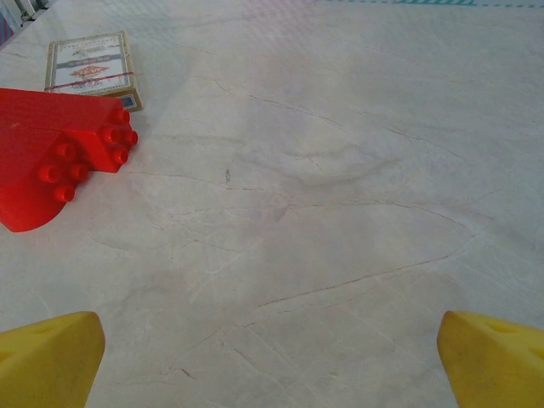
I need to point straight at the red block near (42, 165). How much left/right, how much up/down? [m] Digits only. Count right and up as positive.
(-0.114, 0.017)

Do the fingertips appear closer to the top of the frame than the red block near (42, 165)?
no

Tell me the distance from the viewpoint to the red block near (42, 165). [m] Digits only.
0.166

